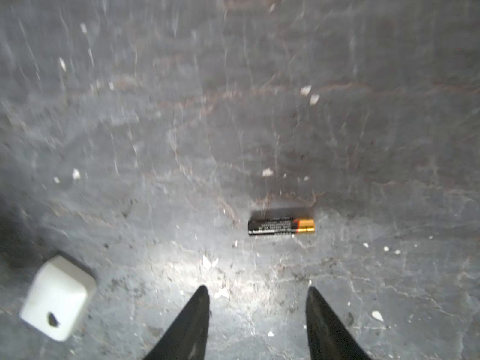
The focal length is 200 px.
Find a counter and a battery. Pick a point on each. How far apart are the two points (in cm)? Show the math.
Counter: at (419, 156), depth ≈ 12.7 cm
Battery: at (281, 226), depth ≈ 14.0 cm
Gap across the image ≈ 9.7 cm
Depth gap = 14.0 - 12.7 = 1.3 cm
Total distance = √(gap across the image² + depth gap²) = √(9.7² + 1.3²) = 9.8 cm
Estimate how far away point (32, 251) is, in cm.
15.8
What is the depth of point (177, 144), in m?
0.14
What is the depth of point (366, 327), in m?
0.14
